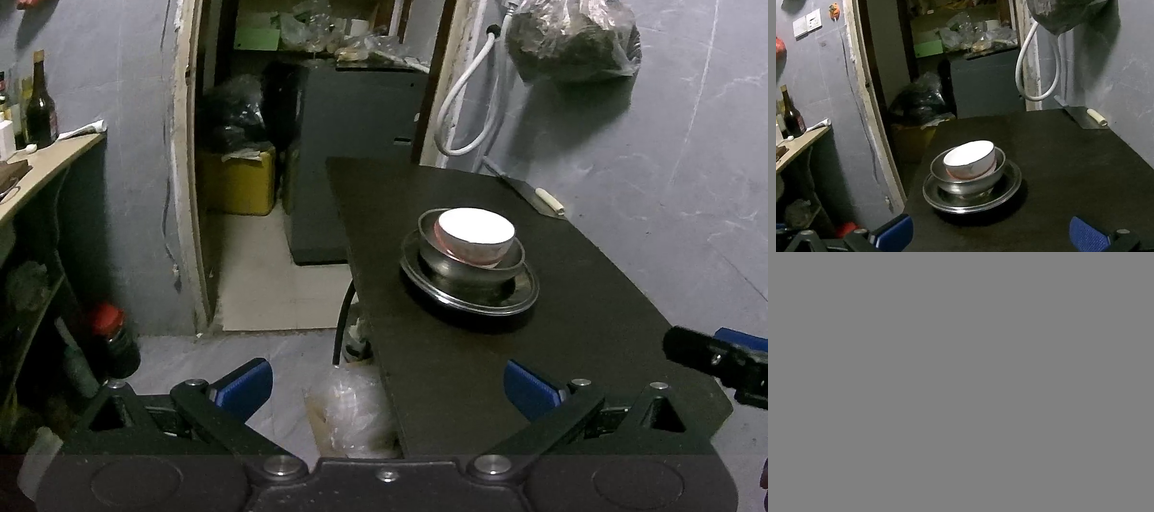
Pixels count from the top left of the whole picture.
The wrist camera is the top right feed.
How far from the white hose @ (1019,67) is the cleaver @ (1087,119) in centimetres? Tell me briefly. A string stretched from the cleaver @ (1087,119) to the white hose @ (1019,67) would measure 31.8 cm.
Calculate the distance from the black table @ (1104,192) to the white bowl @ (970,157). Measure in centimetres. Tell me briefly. As the crow flies, the black table @ (1104,192) to the white bowl @ (970,157) is 22.9 cm.
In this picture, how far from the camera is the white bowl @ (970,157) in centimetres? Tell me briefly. Looking through the camera, the white bowl @ (970,157) is about 38.1 cm away.
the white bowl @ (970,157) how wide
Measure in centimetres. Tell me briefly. From the image, the width of the white bowl @ (970,157) is estimated at 8.0 cm.
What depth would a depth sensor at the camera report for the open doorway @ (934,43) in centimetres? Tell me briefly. The open doorway @ (934,43) has a depth from the camera of 184.6 cm.
